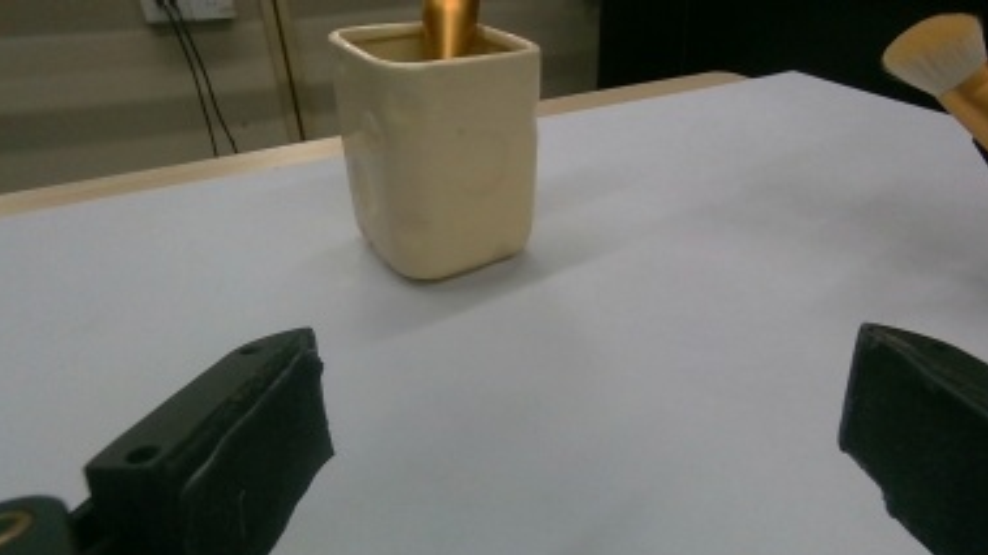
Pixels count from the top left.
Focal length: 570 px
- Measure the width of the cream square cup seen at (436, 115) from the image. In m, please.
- 0.094 m
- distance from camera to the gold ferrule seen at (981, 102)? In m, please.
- 0.255 m
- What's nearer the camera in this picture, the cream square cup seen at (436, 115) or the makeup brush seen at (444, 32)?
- the cream square cup
